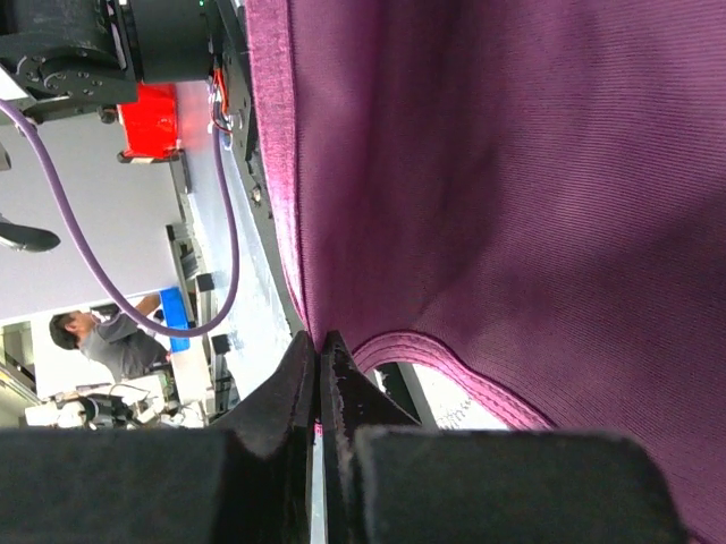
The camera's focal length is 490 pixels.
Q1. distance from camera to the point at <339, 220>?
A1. About 0.134 m

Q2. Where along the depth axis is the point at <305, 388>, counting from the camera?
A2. About 0.095 m

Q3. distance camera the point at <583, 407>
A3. About 0.122 m

